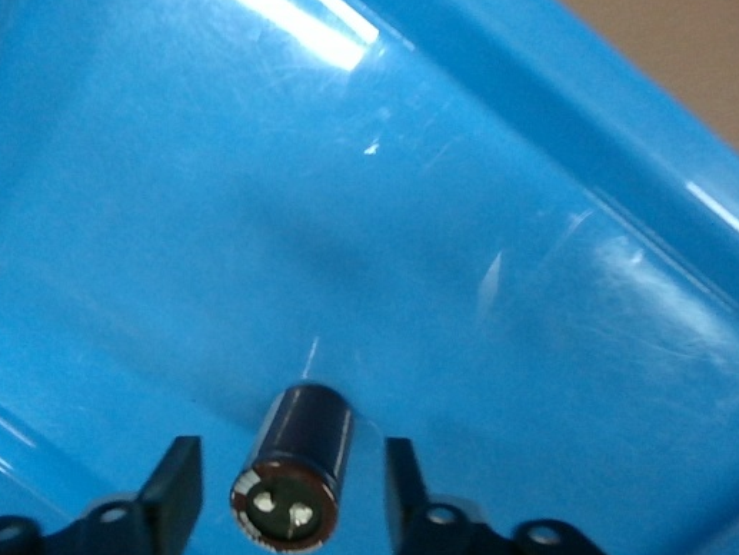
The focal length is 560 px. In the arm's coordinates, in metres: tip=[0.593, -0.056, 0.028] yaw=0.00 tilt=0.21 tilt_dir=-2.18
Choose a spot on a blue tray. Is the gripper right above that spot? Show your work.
Blue tray: at (293, 212)
Spot straight below the gripper: (291, 486)
Error right in the picture: about -0.003 m
Error up in the picture: about 0.077 m
Picture right, in the arm's axes = (cos(yaw), sin(yaw)) = (cos(0.00), sin(0.00)) = (1.000, 0.000)
Picture up, in the arm's axes = (-sin(yaw), cos(yaw)) = (0.000, 1.000)
Move = error right * picture right + error up * picture up = -0.003 * (1.000, 0.000) + 0.077 * (0.000, 1.000) = (-0.003, 0.077) m
New position = tip + move = (0.593, -0.056) + (-0.003, 0.077) = (0.590, 0.021) m
Length of the move = sqrt((-0.003)^2 + 0.077^2) = 0.077 m
Lined up (within 0.02 m)? 0.077 >= 0.02, so no
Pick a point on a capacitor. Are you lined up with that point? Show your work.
Capacitor: at (298, 467)
Spot straight below the gripper: (291, 486)
Error right in the picture: about 0.004 m
Error up in the picture: about 0.013 m
Picture right, in the arm's axes = (cos(yaw), sin(yaw)) = (cos(0.00), sin(0.00)) = (1.000, 0.000)
Picture up, in the arm's axes = (-sin(yaw), cos(yaw)) = (0.000, 1.000)
Move = error right * picture right + error up * picture up = 0.004 * (1.000, 0.000) + 0.013 * (0.000, 1.000) = (0.004, 0.013) m
New position = tip + move = (0.593, -0.056) + (0.004, 0.013) = (0.597, -0.043) m
Length of the move = sqrt(0.004^2 + 0.013^2) = 0.014 m
Lined up (within 0.02 m)? 0.014 < 0.02, so yes
